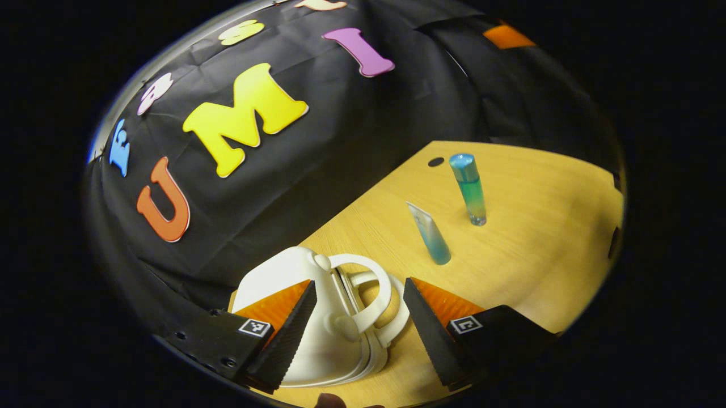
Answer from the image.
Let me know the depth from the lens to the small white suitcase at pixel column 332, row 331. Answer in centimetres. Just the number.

12.2

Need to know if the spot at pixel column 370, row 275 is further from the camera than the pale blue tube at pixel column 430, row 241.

Yes.

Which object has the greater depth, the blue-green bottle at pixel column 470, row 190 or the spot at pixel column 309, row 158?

spot at pixel column 309, row 158

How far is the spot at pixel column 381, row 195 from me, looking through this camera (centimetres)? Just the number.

51.8

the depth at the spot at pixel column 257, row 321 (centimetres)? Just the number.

6.4

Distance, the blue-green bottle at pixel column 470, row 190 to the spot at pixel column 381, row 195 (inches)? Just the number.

12.8

